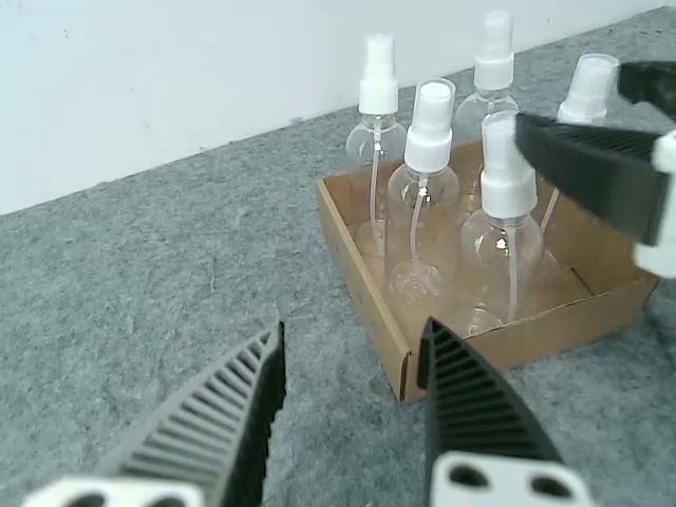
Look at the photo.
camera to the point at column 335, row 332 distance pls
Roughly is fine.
approx. 34 centimetres

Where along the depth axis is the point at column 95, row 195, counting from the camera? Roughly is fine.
approx. 47 centimetres

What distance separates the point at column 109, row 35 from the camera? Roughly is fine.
approx. 44 centimetres

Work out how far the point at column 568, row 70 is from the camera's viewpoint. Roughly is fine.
approx. 56 centimetres

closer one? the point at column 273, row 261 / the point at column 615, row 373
the point at column 615, row 373

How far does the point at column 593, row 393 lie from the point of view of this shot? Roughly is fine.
approx. 29 centimetres

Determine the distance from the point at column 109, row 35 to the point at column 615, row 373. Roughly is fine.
approx. 49 centimetres

